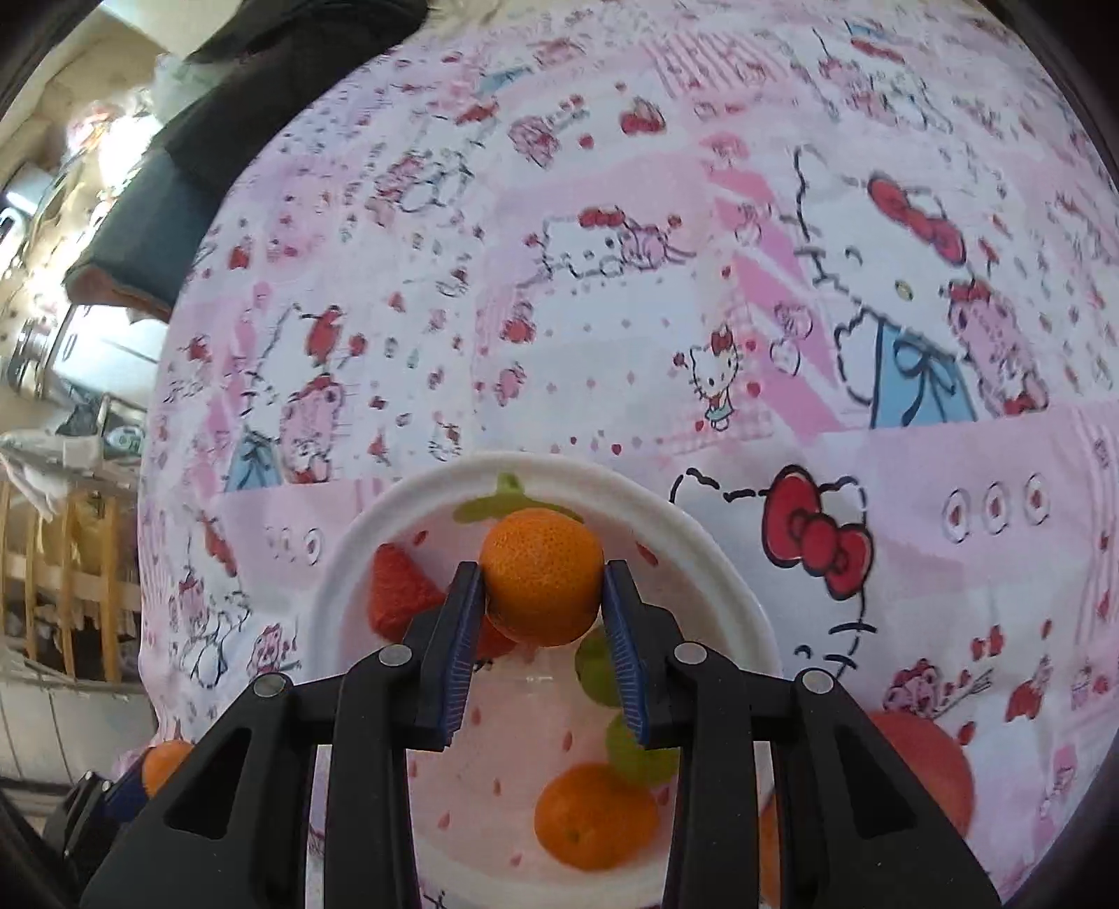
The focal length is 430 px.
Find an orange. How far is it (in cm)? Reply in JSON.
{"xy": [542, 563], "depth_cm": 11.1}
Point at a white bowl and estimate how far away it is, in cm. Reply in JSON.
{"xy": [530, 724], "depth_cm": 15.1}
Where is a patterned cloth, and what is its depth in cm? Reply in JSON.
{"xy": [790, 266], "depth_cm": 13.0}
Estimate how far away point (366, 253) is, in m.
0.24
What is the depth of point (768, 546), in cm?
12.3
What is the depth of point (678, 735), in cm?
6.1
